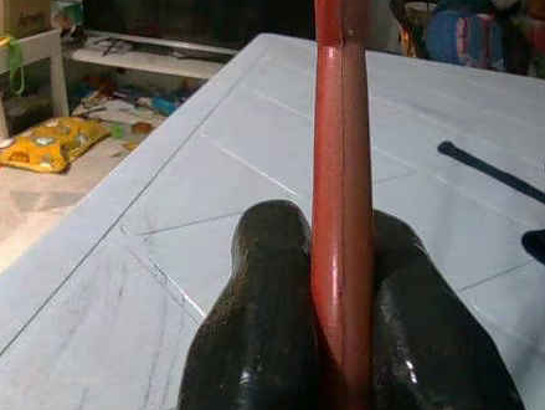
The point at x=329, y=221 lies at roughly 0.071 metres from the camera.
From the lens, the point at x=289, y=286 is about 0.067 metres away.
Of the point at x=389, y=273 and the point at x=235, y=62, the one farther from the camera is the point at x=235, y=62.
